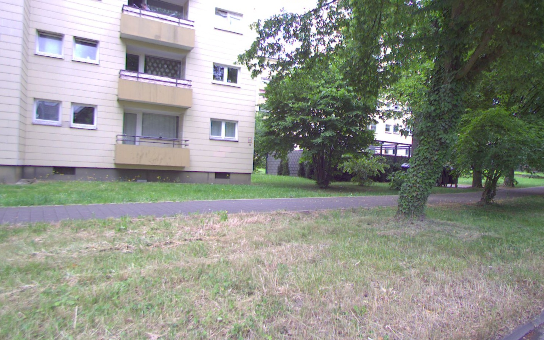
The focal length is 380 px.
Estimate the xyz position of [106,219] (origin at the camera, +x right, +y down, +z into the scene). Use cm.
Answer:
(-297, 86, 695)

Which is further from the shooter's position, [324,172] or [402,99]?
[324,172]

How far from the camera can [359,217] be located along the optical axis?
8258mm

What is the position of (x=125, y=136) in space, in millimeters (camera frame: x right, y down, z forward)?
(-6783, -1503, 17882)

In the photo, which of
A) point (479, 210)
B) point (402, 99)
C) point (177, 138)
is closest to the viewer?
point (479, 210)

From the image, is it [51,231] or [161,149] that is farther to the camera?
[161,149]

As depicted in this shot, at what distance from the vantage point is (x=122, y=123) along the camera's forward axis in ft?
58.2

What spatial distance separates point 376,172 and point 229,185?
32.9 ft

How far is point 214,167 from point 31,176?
24.3ft

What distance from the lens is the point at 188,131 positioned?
1799cm

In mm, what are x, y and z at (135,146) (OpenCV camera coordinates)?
(-5776, -959, 16338)

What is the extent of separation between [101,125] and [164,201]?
7.86 metres

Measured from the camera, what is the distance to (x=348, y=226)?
696 cm

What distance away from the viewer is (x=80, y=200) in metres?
9.68

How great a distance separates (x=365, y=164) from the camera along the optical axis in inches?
836

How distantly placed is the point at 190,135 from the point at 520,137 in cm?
1347

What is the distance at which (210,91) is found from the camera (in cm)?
1843

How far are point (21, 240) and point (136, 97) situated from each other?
11942 millimetres

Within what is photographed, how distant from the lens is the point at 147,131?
1830 cm

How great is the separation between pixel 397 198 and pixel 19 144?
13.5 meters

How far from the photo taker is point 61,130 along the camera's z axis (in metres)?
15.8

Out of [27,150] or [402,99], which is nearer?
[402,99]

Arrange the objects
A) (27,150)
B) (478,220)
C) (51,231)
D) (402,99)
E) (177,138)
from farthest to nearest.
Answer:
1. (177,138)
2. (27,150)
3. (402,99)
4. (478,220)
5. (51,231)
